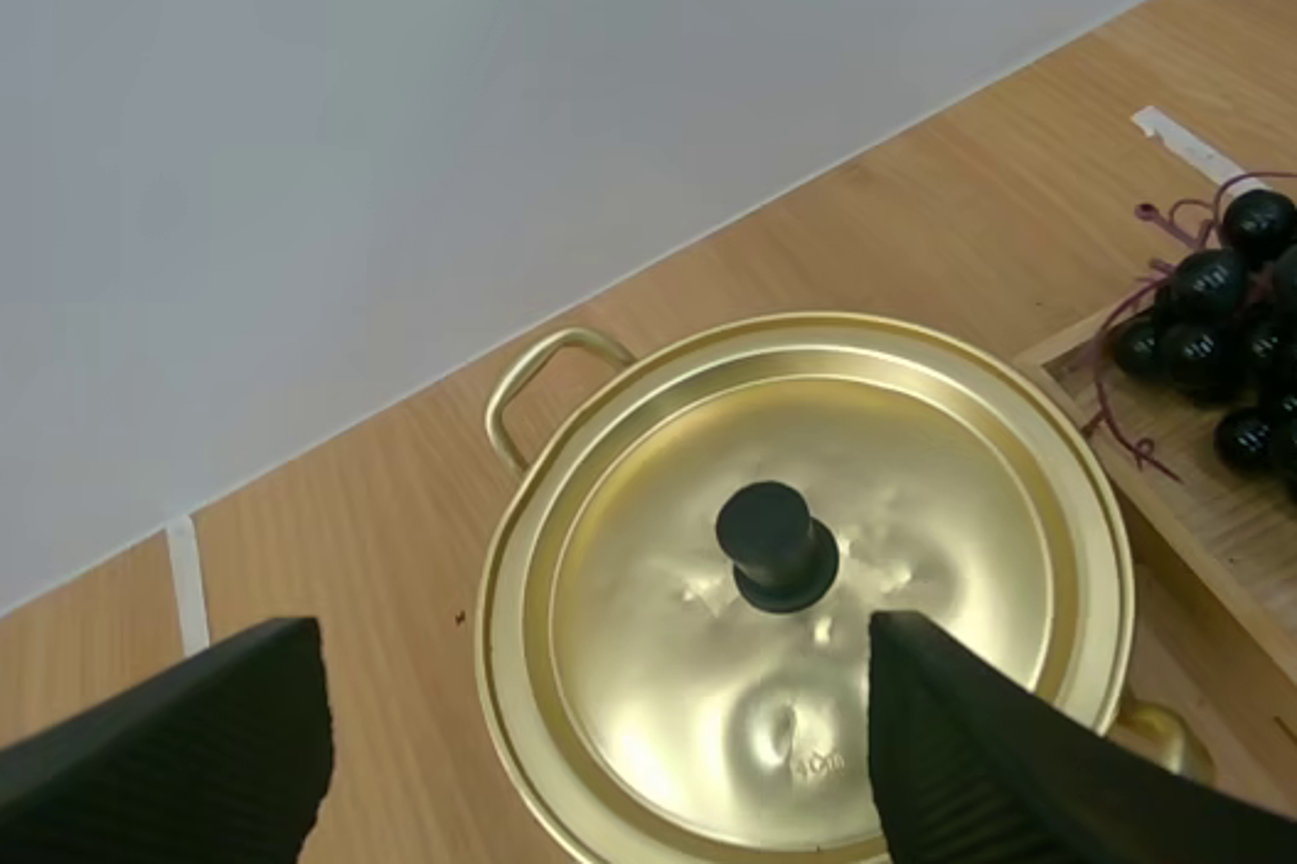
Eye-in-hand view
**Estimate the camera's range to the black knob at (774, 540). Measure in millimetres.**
228 millimetres

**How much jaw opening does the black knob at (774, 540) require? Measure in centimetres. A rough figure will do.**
2 centimetres

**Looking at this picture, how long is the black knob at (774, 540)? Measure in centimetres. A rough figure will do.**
3 centimetres

